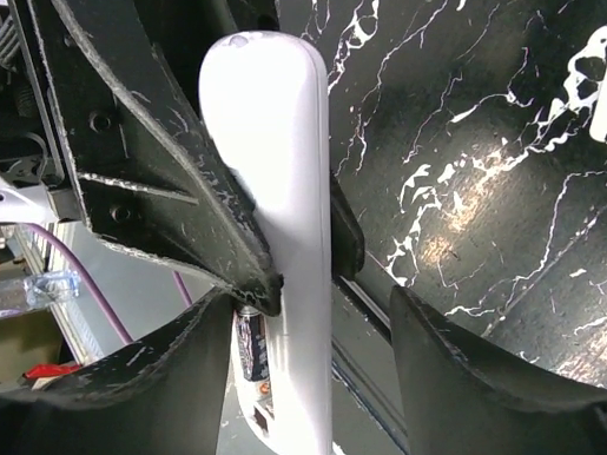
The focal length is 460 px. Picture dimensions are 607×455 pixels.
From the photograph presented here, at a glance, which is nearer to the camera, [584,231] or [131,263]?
[584,231]

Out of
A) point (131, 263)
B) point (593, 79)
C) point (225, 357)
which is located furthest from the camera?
point (131, 263)

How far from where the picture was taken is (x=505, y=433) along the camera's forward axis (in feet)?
0.193

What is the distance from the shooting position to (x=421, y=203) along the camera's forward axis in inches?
12.65

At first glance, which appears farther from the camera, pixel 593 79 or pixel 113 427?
pixel 593 79

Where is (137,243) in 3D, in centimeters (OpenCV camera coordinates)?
(-5.2, 0.5, 14.7)

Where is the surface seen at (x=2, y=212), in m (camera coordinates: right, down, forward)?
(-0.233, -0.011, 0.363)

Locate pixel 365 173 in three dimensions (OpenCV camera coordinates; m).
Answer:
(0.048, -0.041, 0.352)

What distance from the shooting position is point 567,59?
247 millimetres

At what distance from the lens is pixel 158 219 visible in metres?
0.149

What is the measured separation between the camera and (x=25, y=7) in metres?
0.137

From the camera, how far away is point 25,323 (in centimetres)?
303.5

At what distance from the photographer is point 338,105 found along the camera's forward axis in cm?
36.2

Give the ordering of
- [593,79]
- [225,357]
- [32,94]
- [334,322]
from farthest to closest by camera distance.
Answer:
[334,322] > [593,79] > [32,94] > [225,357]

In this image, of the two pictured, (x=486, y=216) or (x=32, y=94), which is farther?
(x=486, y=216)

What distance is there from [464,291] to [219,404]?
223 mm

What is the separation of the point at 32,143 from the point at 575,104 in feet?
0.964

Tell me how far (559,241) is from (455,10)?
0.511ft

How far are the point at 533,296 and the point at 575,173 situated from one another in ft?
0.251

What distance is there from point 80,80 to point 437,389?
0.422 ft

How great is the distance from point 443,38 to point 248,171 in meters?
0.234

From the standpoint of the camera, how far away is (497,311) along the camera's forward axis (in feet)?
0.956

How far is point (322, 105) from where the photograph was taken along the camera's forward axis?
0.109 metres
